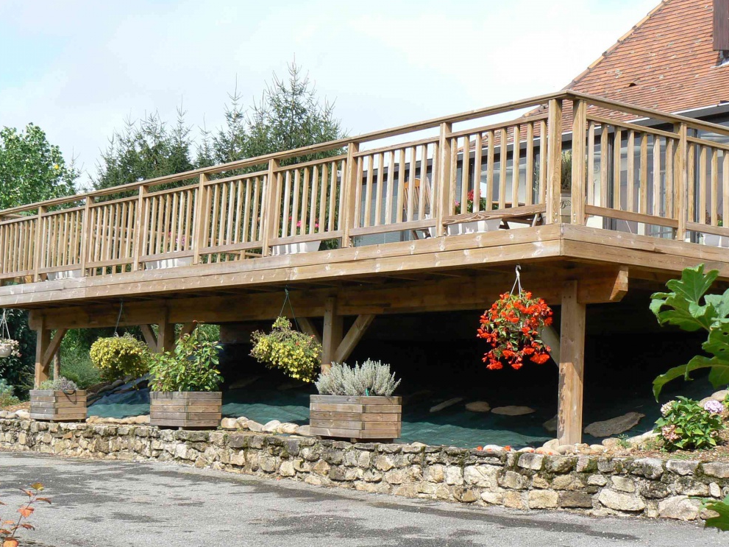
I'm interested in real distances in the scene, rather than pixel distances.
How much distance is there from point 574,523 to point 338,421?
9.60 ft

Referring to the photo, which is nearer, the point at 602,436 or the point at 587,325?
the point at 602,436

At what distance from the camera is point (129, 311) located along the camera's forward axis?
15057 mm

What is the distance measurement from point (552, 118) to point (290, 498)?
422 centimetres

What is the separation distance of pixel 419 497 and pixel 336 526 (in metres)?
1.81

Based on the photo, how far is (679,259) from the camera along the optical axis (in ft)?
30.2

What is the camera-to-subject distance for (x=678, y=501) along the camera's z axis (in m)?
7.60

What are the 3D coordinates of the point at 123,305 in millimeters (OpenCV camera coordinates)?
(-3803, 498, 15096)

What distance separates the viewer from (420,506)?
848cm

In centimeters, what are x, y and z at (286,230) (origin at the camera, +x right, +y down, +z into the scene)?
(-92, -50, 1135)

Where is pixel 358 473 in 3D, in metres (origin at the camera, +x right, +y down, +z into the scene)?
(-0.06, 1.99, 9.53)

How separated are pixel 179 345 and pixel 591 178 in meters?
5.80

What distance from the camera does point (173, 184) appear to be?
26.3m

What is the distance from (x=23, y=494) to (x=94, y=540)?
2.74 m

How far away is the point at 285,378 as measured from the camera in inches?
586

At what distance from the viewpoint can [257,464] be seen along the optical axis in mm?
10528

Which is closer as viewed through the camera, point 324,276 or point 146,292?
point 324,276

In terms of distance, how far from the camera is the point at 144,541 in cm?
675

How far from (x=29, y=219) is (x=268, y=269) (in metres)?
6.39

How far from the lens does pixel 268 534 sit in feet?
23.1

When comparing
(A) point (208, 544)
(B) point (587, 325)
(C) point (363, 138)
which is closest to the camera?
(A) point (208, 544)

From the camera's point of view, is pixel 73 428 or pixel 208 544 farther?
pixel 73 428

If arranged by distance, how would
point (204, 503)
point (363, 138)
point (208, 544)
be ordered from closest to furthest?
point (208, 544) → point (204, 503) → point (363, 138)
